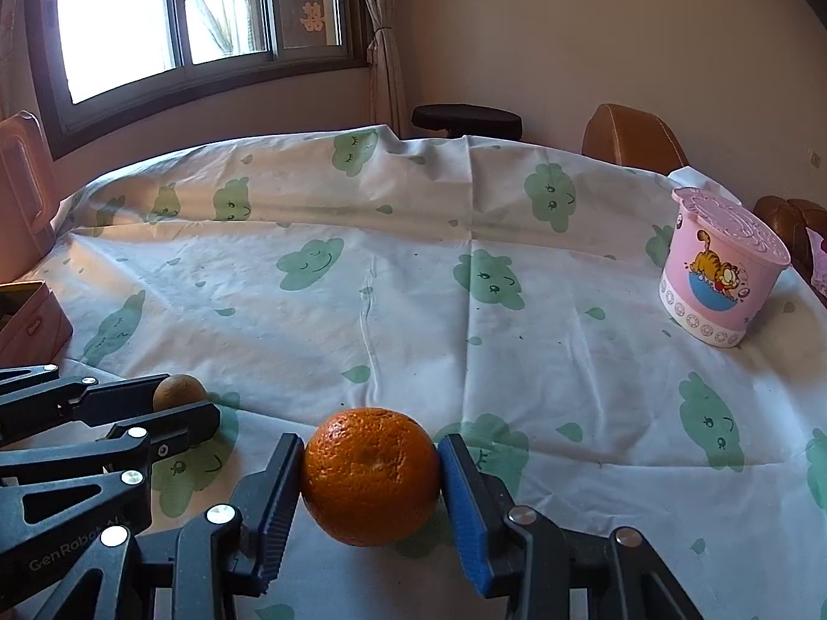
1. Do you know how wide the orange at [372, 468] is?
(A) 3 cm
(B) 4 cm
B
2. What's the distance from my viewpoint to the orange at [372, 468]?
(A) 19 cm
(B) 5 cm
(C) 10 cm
C
